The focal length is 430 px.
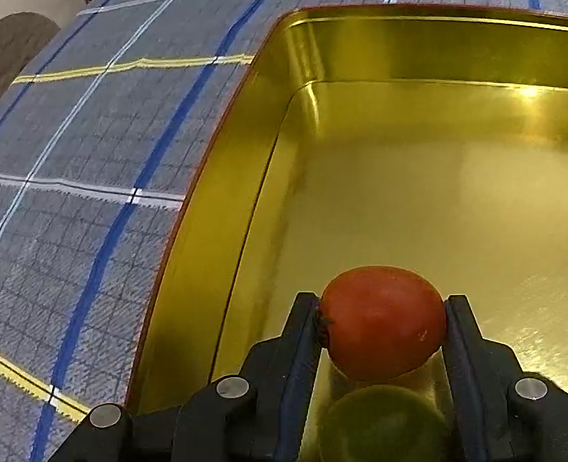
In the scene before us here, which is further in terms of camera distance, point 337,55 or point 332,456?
point 337,55

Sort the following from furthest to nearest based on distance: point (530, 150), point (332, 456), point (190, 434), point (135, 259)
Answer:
point (135, 259) → point (530, 150) → point (332, 456) → point (190, 434)

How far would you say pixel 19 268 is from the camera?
0.705 ft

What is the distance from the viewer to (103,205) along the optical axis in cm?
22.2

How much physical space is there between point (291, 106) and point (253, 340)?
0.117 metres

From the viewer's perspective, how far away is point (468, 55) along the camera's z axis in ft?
0.603

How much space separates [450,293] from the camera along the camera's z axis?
150 mm

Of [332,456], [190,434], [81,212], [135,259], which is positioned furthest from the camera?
[81,212]

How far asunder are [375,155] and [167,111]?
13.5cm

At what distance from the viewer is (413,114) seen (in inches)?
7.80

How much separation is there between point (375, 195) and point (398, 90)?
2.64 inches

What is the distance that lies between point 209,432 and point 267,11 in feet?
0.967

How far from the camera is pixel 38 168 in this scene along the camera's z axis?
0.259 m

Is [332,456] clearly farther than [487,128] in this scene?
No

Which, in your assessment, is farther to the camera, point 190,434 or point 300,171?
point 300,171

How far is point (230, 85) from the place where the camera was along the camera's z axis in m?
0.248

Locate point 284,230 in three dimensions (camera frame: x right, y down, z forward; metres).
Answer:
(0.000, 0.000, 0.182)

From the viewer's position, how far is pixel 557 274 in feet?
0.460

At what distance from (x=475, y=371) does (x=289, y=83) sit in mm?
170

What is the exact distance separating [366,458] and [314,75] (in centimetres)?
18.6

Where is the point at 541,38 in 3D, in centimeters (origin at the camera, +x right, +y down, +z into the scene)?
(11.8, -9.1, 16.1)

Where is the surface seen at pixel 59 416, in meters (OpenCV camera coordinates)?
(-0.106, 0.084, 0.164)

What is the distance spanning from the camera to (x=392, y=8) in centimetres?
17.6
